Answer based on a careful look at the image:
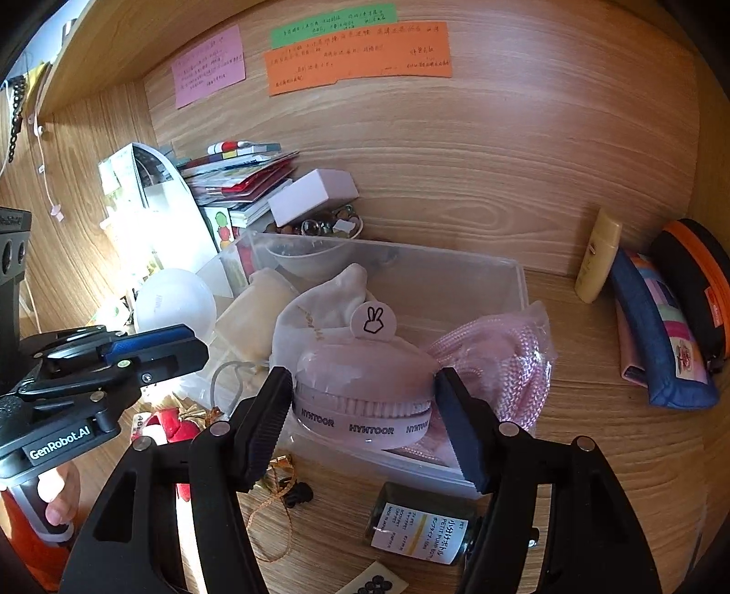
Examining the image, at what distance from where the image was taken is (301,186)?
25.5 cm

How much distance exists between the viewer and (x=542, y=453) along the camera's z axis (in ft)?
0.199

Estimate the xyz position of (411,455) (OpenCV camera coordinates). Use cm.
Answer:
(2.1, 6.2, 10.4)

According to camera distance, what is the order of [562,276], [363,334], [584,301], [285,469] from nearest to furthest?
[363,334]
[285,469]
[584,301]
[562,276]

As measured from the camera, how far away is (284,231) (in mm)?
282

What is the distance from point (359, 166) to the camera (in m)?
0.292

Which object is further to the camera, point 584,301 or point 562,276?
point 562,276

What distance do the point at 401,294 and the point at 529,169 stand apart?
18.9cm

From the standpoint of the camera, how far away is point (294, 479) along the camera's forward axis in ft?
0.480

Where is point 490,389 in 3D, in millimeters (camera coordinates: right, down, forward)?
(53, 34, 102)

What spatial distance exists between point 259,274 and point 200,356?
3.83 inches

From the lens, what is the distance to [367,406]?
0.093 m

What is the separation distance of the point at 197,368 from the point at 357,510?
0.414 feet

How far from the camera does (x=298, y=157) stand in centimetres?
30.6

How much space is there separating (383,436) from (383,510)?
54 millimetres

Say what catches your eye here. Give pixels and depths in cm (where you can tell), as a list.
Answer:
- pink brush (365, 389): 9.6 cm
- clear plastic bin (511, 279)

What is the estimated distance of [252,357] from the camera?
18.9 cm

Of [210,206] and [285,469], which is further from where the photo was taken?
[210,206]
